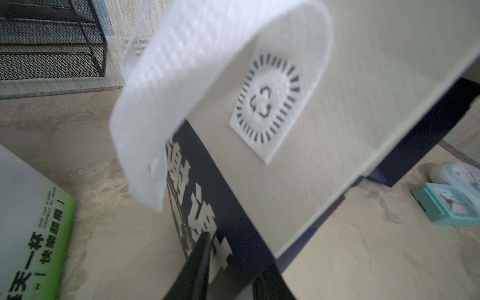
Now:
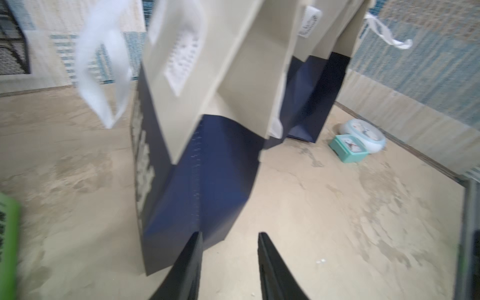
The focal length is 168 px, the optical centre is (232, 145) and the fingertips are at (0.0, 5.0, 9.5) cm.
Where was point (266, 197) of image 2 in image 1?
[315, 252]
